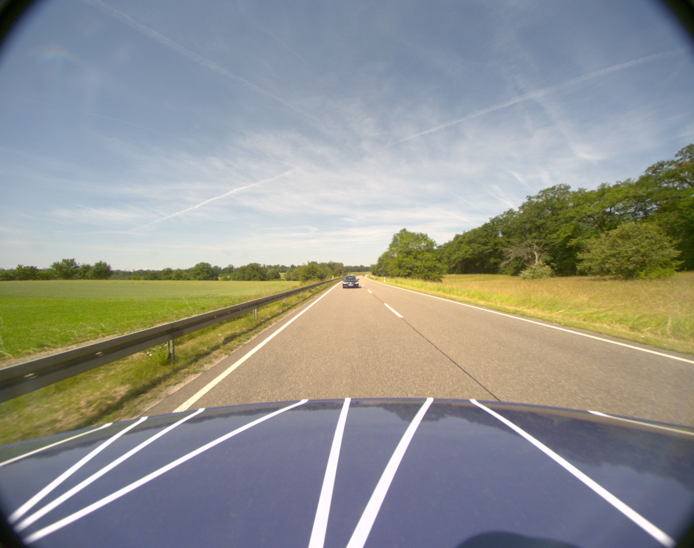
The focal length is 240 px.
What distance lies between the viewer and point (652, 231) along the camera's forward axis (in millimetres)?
22083

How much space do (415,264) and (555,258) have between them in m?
34.7

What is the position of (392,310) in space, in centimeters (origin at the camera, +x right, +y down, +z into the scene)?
(196, 152, 1092)

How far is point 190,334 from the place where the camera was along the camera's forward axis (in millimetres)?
4875

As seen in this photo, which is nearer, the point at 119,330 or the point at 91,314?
the point at 119,330

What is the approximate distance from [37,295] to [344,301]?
61036 mm

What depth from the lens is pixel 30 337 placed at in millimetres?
15256

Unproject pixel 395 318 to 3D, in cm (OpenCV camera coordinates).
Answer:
(176, 153, 901)

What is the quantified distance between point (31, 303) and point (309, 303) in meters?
45.6

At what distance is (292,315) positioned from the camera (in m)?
10.6

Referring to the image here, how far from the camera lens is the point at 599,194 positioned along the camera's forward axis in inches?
1862

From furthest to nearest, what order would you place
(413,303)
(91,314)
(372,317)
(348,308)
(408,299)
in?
(91,314) > (408,299) > (413,303) > (348,308) > (372,317)

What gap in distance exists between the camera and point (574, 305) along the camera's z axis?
11.3 metres

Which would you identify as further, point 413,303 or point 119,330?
point 119,330

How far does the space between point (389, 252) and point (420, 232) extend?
9.96m

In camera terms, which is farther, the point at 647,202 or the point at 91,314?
the point at 647,202

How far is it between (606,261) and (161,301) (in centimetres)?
5259

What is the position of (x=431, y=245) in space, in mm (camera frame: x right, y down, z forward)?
(20545, -7613, 59971)

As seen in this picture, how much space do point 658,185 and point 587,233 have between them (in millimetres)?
14472

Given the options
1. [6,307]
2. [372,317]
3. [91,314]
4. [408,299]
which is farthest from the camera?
[6,307]

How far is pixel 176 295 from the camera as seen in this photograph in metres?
42.5

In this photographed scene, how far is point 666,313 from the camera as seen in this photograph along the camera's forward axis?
8.08 m

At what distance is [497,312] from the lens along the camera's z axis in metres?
10.0
